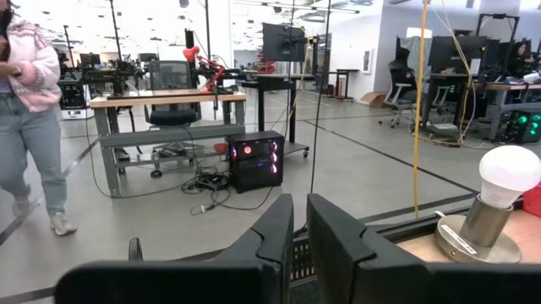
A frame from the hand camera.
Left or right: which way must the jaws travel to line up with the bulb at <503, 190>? right
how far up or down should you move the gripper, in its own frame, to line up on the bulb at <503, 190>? down 94 mm
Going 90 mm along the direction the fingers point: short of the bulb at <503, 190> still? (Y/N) Y
